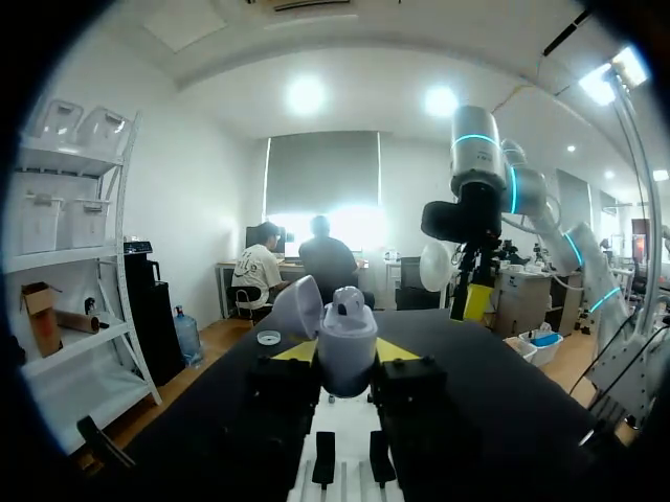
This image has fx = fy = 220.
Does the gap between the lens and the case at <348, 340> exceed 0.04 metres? Yes.
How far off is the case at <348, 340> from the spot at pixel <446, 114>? 2.88 metres.
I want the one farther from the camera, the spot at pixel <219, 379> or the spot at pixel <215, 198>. The spot at pixel <215, 198>.
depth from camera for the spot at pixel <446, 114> 2.04 metres.
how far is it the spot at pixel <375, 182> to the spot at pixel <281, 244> 1.48 metres.
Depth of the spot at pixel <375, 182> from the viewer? 2.82 metres.
